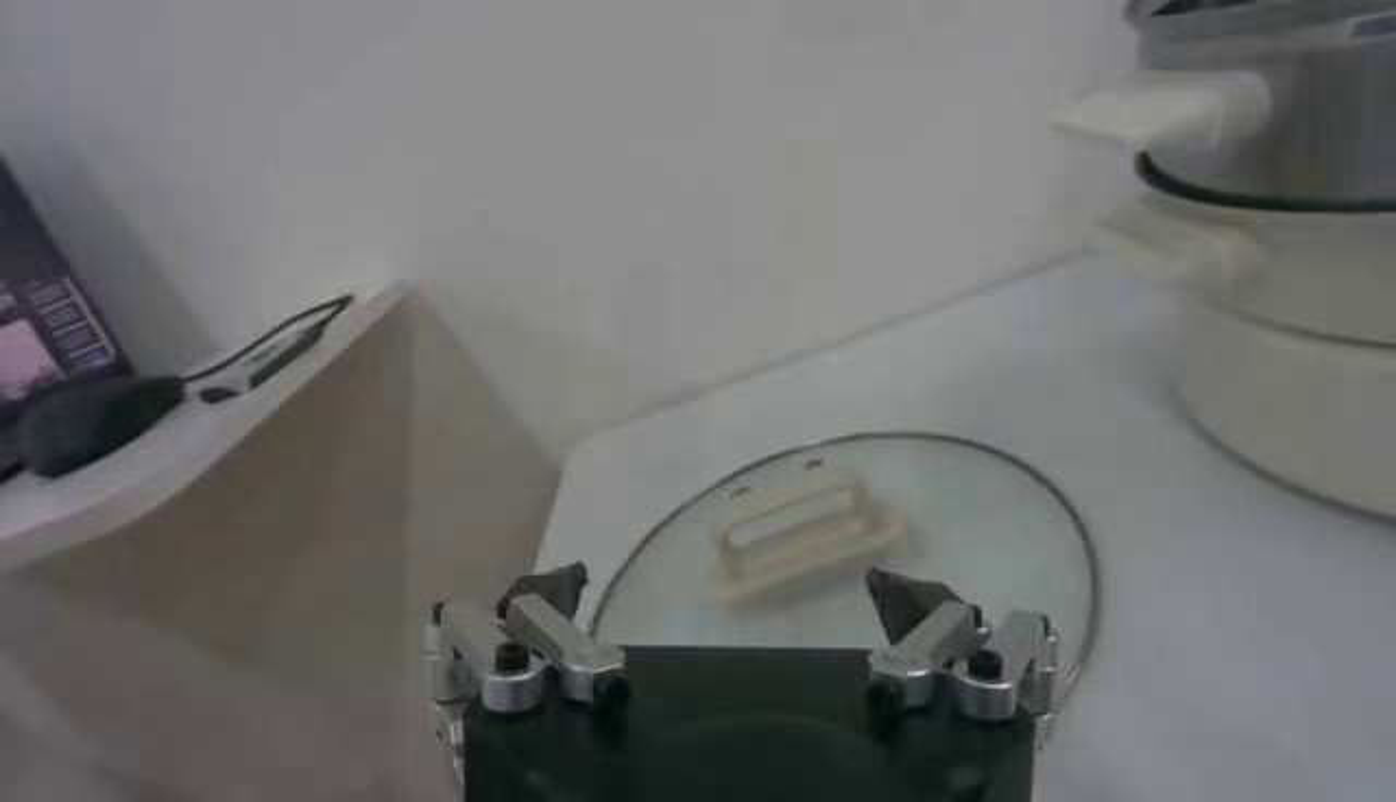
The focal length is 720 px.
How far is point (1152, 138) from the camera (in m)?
0.269
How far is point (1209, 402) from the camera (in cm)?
36.4
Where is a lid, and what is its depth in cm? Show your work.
Position in the image: (923, 504)
Edges: (658, 527), (1096, 569)
Size in the image = √((1096 − 658)² + (569 − 527)²) = 440 px
Actual size ≈ 27.3 cm
Depth = focal length × actual size / size in the image = 720 × 27.3 / 440 = 44.7 cm
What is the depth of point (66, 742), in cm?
91.7
